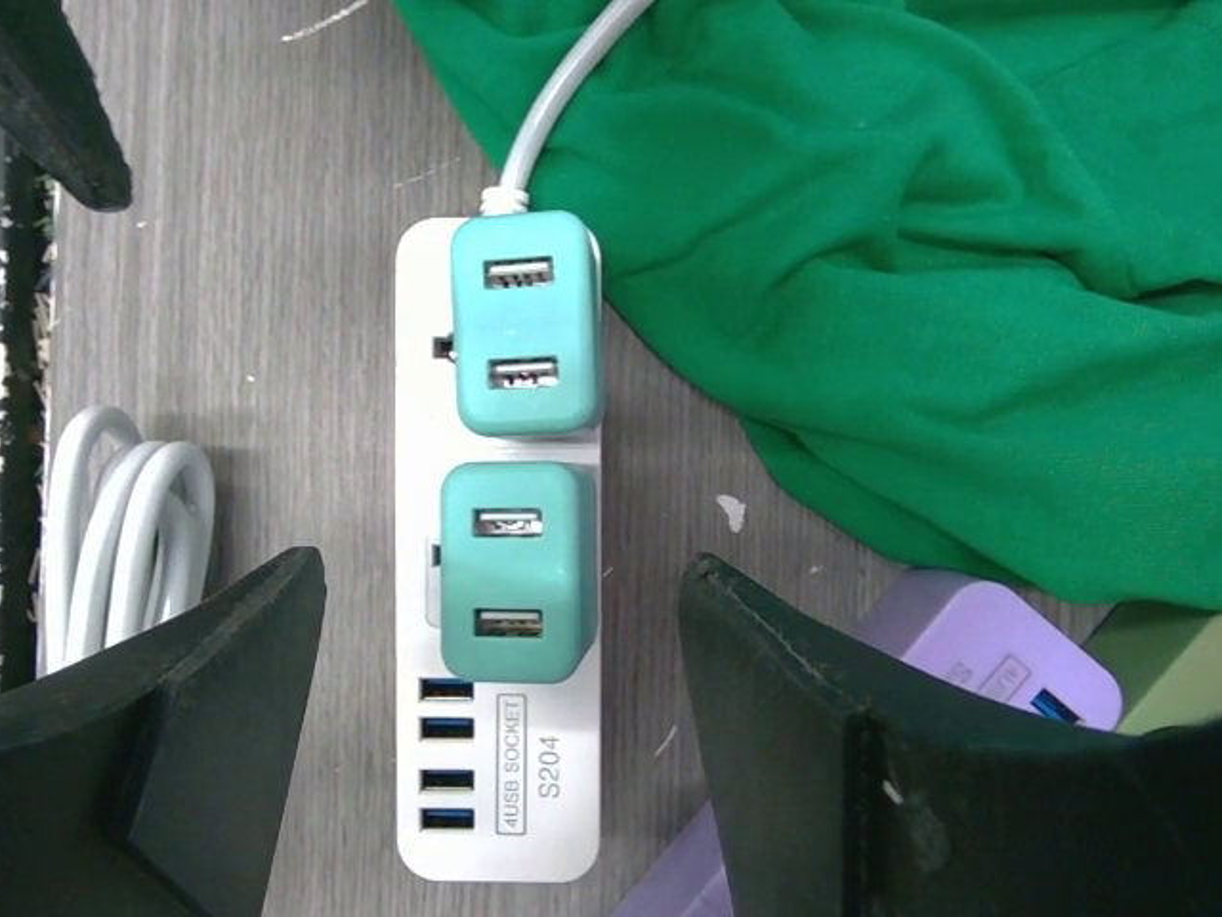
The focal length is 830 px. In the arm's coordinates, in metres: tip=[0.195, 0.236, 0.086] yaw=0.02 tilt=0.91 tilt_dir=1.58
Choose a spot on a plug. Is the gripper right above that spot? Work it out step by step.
Plug: pixel (518, 505)
Where the gripper would land: (494, 568)
Gap right in the image ≈ 0.004 m
Gap up in the image ≈ 0.011 m
Image right, in the arm's axes = (cos(yaw), sin(yaw)) = (cos(0.02), sin(0.02)) = (1.000, 0.020)
Image up, in the arm's axes = (-sin(yaw), cos(yaw)) = (-0.020, 1.000)
Move = gap right × image right + gap up × image up = 0.004 × (1.000, 0.020) + 0.011 × (-0.020, 1.000) = (0.004, 0.011) m
Goal = tip + move = (0.195, 0.236) + (0.004, 0.011) = (0.199, 0.247) m
Length of the move = √(0.004² + 0.011²) = 0.012 m
Lined up (within 0.02 m)? 0.012 < 0.02, so yes
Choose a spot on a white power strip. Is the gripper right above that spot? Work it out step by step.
White power strip: pixel (512, 774)
Where the gripper would land: (494, 568)
Gap right in the image ≈ 0.004 m
Gap up in the image ≈ -0.053 m
Image right, in the arm's axes = (cos(yaw), sin(yaw)) = (cos(0.02), sin(0.02)) = (1.000, 0.020)
Image up, in the arm's axes = (-sin(yaw), cos(yaw)) = (-0.020, 1.000)
Move = gap right × image right + gap up × image up = 0.004 × (1.000, 0.020) + (-0.053) × (-0.020, 1.000) = (0.005, -0.053) m
Goal = tip + move = (0.195, 0.236) + (0.005, -0.053) = (0.200, 0.183) m
Length of the move = √(0.005² + (-0.053)²) = 0.053 m
Lined up (within 0.02 m)? 0.053 ≥ 0.02, so no
